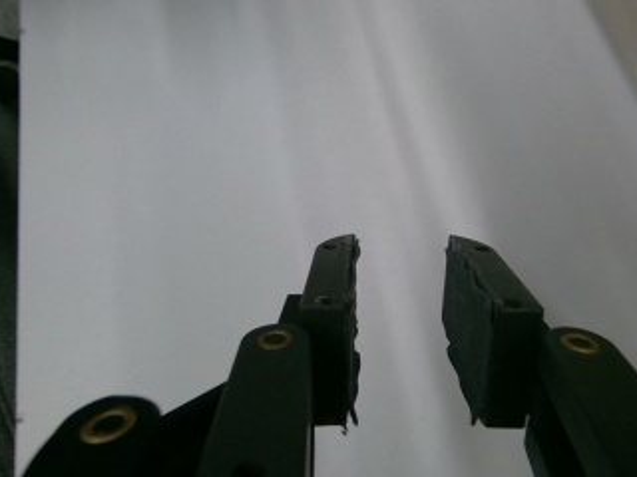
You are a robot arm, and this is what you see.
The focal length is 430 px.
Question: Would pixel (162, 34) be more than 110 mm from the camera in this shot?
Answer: Yes

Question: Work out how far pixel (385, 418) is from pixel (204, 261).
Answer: Approximately 96 mm

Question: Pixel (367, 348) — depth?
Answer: Approximately 161 mm

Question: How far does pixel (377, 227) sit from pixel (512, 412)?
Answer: Approximately 111 mm

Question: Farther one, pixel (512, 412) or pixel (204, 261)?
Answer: Pixel (204, 261)

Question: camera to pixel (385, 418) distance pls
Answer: Approximately 152 mm

